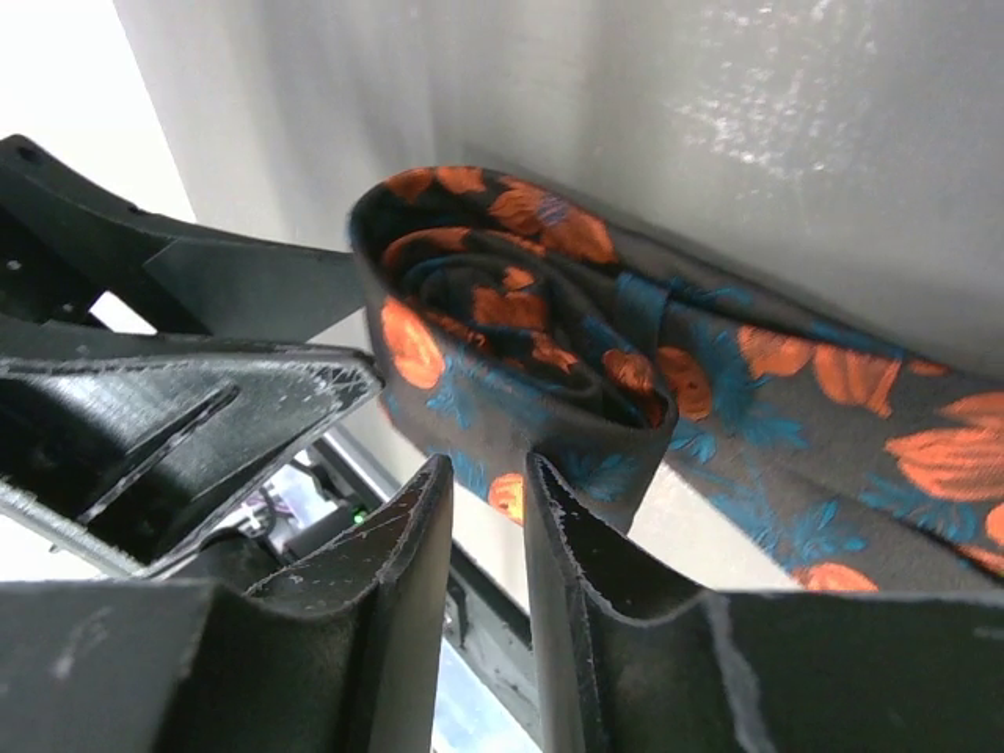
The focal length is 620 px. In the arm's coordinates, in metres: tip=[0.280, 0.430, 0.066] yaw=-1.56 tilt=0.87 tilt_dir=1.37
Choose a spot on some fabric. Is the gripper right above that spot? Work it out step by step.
Fabric: at (538, 328)
Spot straight below the gripper: (489, 462)
Offset right in the picture ~ -0.010 m, ignoring height (the point only appears right of the landing spot because of the viewpoint)
Offset up in the picture ~ 0.024 m
Picture right, in the arm's axes = (cos(yaw), sin(yaw)) = (cos(-1.56), sin(-1.56)) = (0.011, -1.000)
Picture up, in the arm's axes = (-sin(yaw), cos(yaw)) = (1.000, 0.011)
Move = offset right * picture right + offset up * picture up = -0.010 * (0.011, -1.000) + 0.024 * (1.000, 0.011) = (0.024, 0.010) m
New position = tip + move = (0.280, 0.430) + (0.024, 0.010) = (0.304, 0.440) m
Length of the move = sqrt(0.024**2 + 0.010**2) = 0.026 m
Lined up (within 0.02 m)? 0.026 >= 0.02, so no
